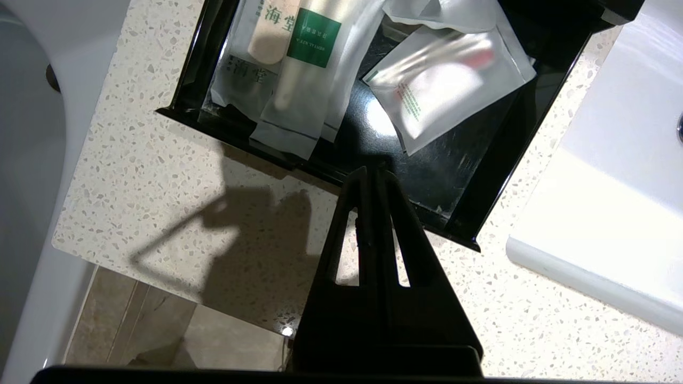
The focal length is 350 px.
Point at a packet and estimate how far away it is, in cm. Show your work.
Position in the image: (449, 71)
Edges: (385, 110), (513, 30)
Span in the image = √((513 − 385)² + (110 − 30)²) = 151 px
Real span ≈ 9.4 cm
Distance = focal length × real span ÷ span in the image = 350 × 9.4 ÷ 151 = 21.8 cm
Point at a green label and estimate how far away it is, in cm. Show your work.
Position in the image: (316, 28)
Edges: (293, 31), (333, 44)
Span in the image = √((333 − 293)² + (44 − 31)²) = 42 px
Real span ≈ 2.5 cm
Distance = focal length × real span ÷ span in the image = 350 × 2.5 ÷ 42 = 20.8 cm
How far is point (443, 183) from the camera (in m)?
0.250
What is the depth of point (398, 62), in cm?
22.2
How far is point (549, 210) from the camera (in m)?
0.408
